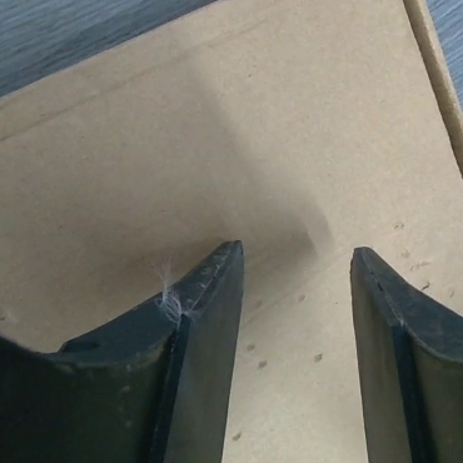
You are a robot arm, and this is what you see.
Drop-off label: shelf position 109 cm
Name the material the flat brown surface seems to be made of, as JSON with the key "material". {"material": "cardboard"}
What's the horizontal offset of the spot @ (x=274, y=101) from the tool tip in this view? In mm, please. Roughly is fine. Left: 5 millimetres.
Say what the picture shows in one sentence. An open gripper with two dark fingers is poised over a piece of brown cardboard lying on a grey-blue surface.
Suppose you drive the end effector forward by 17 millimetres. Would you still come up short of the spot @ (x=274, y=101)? Yes.
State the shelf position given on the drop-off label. 109 cm
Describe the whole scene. Two dark gripper fingers reach in from the bottom of the view, held apart over a flat brown cardboard surface. The cardboard has some small dark marks and a soft shadow on it, and a wispy whitish strand clings to the left finger. A grey-blue streaked surface shows at the top corners.
